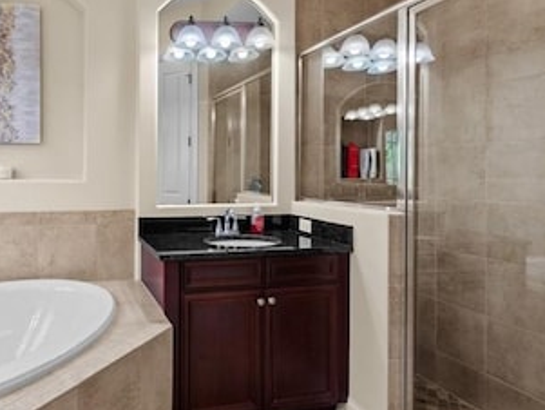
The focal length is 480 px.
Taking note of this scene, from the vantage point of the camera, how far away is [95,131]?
8.14 ft

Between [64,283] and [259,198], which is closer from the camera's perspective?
[64,283]

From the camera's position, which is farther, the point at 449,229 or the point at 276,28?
the point at 276,28

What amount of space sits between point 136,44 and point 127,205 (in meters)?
0.92

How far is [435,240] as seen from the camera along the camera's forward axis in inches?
92.7

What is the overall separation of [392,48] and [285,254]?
1106 mm

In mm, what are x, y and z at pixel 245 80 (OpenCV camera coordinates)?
(-180, -736, 2820)

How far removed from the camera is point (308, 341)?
2.37 meters

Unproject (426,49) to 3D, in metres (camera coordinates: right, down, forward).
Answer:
(0.64, -0.69, 2.29)

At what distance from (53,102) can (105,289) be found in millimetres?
1088

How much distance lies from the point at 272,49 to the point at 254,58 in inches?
4.7

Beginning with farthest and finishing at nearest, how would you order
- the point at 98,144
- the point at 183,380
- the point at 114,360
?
the point at 98,144, the point at 183,380, the point at 114,360

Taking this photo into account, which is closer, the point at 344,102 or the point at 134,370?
the point at 134,370

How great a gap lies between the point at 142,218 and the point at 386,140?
131 centimetres

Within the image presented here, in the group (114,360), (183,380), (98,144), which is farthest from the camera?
(98,144)

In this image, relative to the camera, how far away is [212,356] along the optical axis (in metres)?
2.15

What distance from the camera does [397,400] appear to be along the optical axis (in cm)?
227

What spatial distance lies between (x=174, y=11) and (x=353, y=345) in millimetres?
1986

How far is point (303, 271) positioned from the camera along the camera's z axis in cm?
234

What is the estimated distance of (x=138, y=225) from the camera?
2.56 metres

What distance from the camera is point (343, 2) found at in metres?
3.05

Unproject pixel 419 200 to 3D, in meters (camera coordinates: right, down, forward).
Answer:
(0.60, -0.03, 2.30)

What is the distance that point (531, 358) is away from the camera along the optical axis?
244cm
